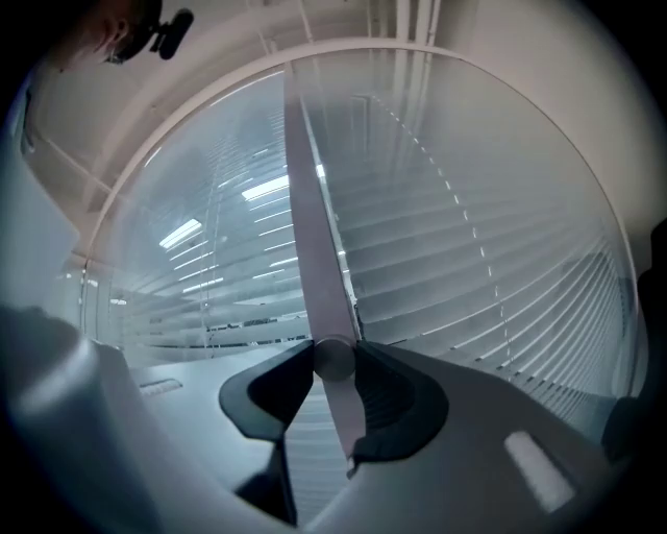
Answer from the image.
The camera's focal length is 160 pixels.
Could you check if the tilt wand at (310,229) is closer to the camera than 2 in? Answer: No
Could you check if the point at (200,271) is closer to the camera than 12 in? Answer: Yes
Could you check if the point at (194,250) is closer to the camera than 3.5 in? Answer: No
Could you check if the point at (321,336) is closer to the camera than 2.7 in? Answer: No
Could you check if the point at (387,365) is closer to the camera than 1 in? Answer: No
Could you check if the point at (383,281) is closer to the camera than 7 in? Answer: Yes
